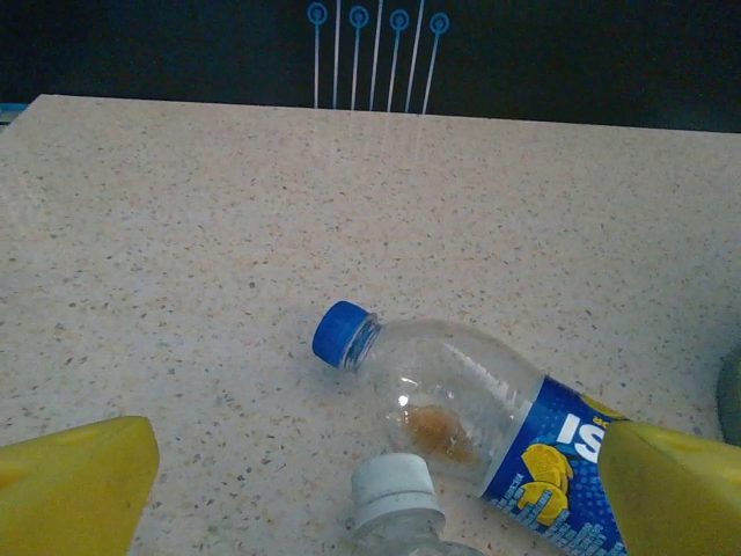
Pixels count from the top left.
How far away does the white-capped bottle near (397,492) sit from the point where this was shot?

15.5 centimetres

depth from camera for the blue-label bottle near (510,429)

16.6 centimetres

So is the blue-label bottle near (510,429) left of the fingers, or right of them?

right

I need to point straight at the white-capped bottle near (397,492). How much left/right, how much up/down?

0.7 centimetres right and 6.4 centimetres down

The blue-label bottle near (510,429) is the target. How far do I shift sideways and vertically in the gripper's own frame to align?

4.9 centimetres right and 5.3 centimetres down

